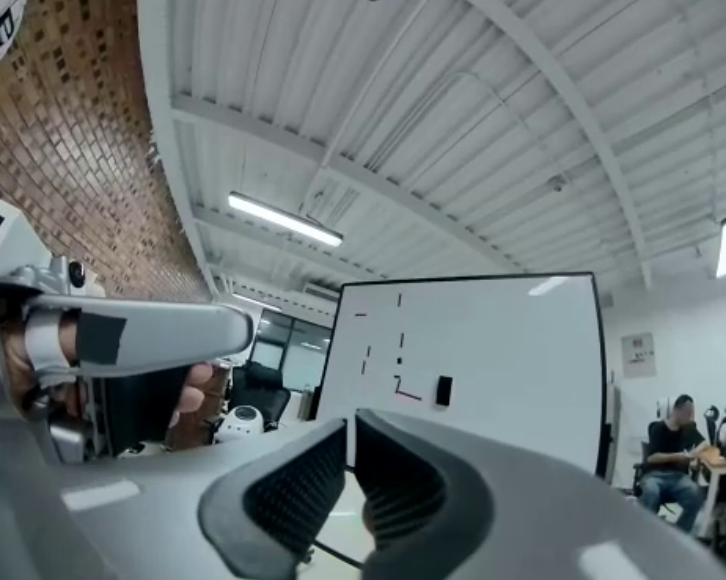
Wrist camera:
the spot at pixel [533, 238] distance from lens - 2381mm
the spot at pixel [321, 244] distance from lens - 3353mm
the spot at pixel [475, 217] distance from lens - 2328mm
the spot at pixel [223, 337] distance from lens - 92mm
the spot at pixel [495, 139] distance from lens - 1489mm
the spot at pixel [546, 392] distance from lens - 690mm
